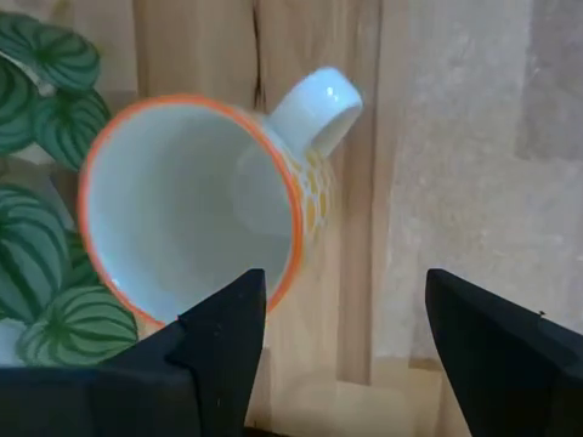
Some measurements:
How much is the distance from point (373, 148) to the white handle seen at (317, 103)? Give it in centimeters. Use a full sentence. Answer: The straight-line distance between point (373, 148) and the white handle seen at (317, 103) is 8.7 centimeters.
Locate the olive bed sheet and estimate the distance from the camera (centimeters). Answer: I can't tell, because I don't see any olive bed sheet.
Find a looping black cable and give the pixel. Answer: I can't see the looping black cable here.
